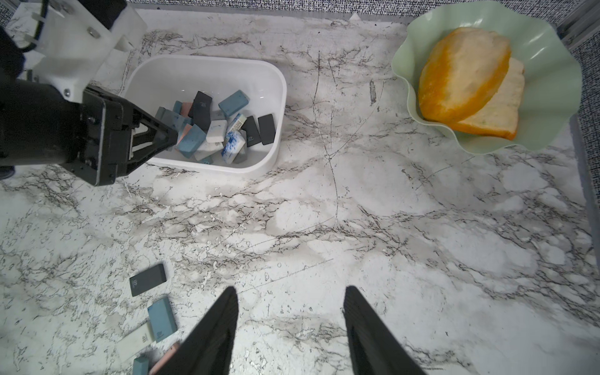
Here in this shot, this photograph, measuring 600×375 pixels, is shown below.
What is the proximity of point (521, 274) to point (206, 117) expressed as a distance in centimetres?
49.5

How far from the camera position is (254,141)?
1.125 ft

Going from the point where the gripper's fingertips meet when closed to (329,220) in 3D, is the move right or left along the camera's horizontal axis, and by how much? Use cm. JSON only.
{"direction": "right", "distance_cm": 5.4}

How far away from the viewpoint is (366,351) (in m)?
0.073

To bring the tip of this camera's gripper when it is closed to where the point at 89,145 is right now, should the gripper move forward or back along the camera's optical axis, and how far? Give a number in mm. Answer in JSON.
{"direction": "forward", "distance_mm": 71}

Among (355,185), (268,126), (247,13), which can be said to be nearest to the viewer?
(355,185)

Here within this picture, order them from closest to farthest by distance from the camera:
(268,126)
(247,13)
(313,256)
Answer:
1. (313,256)
2. (268,126)
3. (247,13)

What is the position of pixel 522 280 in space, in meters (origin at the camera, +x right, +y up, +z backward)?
(0.296, -0.119, -0.271)

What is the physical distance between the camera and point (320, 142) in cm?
34.4

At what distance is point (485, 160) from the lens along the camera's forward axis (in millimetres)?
315

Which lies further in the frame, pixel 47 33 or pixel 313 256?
pixel 313 256

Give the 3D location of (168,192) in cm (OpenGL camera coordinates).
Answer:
(-20.0, -1.7, -33.9)

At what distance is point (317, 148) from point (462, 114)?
19.9 centimetres

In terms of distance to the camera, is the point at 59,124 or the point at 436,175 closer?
the point at 59,124

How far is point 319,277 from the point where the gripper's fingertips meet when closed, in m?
0.210

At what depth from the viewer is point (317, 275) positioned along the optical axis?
0.950 ft

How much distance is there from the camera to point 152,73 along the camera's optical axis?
1.117ft

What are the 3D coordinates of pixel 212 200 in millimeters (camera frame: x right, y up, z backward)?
(-125, -27, -331)

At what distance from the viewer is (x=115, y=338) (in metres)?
0.286

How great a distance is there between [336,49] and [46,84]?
392 mm

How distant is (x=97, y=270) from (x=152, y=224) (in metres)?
0.097

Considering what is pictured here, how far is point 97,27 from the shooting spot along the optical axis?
158mm

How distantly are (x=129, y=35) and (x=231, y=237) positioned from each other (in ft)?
0.787

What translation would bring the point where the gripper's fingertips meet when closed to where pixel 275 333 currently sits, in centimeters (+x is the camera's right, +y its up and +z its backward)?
(-2.3, -13.4, -17.9)

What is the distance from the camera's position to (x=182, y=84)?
36.7cm

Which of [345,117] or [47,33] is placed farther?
[345,117]
